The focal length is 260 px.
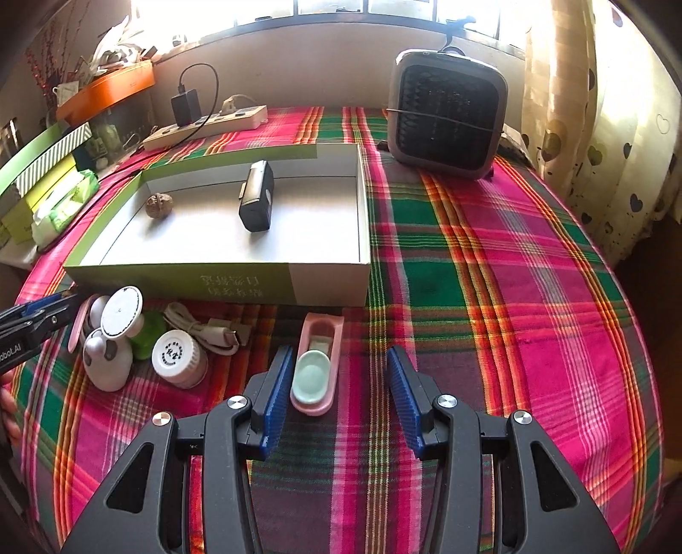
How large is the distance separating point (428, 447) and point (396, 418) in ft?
0.159

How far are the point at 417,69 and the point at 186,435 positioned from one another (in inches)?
11.56

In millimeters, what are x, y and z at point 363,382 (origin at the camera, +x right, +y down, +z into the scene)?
(12, 47, 121)

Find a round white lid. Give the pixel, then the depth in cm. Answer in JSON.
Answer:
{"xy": [122, 311], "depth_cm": 10.7}

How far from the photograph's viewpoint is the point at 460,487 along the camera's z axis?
43 millimetres

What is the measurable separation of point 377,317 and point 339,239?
64 millimetres

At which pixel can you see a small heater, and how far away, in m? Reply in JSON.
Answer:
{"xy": [448, 113], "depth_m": 0.191}

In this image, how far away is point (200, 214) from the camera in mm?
205

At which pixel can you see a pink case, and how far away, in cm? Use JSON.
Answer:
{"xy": [318, 367], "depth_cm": 10.4}

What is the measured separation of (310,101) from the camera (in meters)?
0.456

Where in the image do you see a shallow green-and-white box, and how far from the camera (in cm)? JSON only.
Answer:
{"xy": [171, 279], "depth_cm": 12.9}

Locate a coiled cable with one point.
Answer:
[205, 330]

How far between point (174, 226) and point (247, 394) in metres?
0.185

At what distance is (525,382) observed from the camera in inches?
4.47

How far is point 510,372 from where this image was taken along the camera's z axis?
0.389 feet

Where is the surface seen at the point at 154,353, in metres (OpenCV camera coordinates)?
(-0.094, 0.035, 0.107)

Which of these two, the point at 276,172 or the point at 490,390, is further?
the point at 276,172

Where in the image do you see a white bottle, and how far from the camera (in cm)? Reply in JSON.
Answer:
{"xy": [179, 354], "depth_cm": 10.8}

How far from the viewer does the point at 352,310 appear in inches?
5.71

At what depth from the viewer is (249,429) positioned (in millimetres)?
70

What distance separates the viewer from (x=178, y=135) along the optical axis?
1.164 feet

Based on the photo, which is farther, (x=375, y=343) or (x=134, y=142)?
(x=134, y=142)

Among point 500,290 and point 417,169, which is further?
point 417,169
